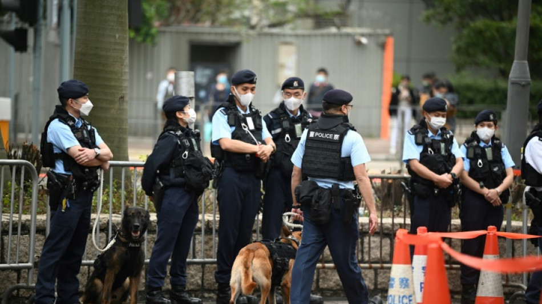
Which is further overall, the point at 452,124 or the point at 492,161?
the point at 452,124

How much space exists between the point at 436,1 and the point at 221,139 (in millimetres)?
34069

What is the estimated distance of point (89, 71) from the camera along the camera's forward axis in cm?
1903

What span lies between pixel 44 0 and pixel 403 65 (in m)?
32.3

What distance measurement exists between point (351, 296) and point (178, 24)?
3596 cm

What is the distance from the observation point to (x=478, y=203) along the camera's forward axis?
17266 millimetres

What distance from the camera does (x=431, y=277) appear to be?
1360 cm

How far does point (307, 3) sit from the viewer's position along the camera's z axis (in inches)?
2088

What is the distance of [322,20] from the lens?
54.4 meters

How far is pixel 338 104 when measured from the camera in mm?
14305

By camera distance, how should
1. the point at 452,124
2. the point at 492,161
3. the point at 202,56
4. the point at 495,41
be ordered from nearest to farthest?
the point at 492,161 < the point at 452,124 < the point at 495,41 < the point at 202,56

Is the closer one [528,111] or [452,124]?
[528,111]

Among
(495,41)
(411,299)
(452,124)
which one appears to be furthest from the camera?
(495,41)

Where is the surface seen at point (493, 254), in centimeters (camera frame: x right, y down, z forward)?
(202, 93, 1590)

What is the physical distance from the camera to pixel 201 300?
1687 cm

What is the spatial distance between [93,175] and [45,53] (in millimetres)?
12735

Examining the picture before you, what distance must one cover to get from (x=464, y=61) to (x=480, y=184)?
31551 mm

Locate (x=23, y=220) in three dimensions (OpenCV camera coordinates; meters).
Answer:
(-2.35, 0.65, 16.53)

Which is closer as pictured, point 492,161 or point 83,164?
point 83,164

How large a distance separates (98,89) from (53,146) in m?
4.44

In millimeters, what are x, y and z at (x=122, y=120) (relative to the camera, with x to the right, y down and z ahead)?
(-1651, -349, 19406)

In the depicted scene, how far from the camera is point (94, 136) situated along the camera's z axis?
1521cm

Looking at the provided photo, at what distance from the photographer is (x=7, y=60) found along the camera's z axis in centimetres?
4391
